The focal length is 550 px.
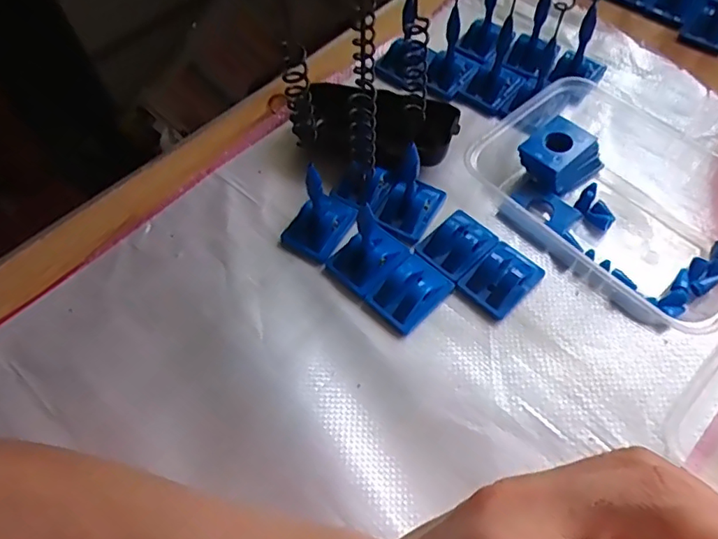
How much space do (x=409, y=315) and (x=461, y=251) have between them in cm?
5.4

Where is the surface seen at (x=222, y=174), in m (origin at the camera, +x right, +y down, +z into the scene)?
(-0.096, -0.067, 0.385)

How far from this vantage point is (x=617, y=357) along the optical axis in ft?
0.99

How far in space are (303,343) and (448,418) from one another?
90 mm

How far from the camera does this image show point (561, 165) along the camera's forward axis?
13.80 inches

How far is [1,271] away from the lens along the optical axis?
0.35 metres

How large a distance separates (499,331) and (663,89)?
0.827 ft

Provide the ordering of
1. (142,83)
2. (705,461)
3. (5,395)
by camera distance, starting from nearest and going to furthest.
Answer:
(705,461) < (5,395) < (142,83)

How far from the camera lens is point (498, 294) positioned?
1.046ft

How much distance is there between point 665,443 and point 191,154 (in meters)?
0.35

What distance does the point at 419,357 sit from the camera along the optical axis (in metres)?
0.31

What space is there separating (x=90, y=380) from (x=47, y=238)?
12.4 centimetres

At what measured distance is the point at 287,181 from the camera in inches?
14.80

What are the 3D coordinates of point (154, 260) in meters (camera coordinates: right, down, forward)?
(-0.129, -0.005, 0.344)

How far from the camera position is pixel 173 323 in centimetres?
31.8

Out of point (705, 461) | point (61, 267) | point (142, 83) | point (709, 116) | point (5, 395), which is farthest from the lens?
point (142, 83)

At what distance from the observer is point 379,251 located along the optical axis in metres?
0.33

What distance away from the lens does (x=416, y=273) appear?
0.32 meters

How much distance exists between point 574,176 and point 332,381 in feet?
0.68

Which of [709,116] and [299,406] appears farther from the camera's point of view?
[709,116]

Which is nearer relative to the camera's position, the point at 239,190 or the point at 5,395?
the point at 5,395

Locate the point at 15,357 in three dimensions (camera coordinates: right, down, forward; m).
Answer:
(-0.200, 0.051, 0.318)

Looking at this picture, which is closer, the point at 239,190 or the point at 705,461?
the point at 705,461
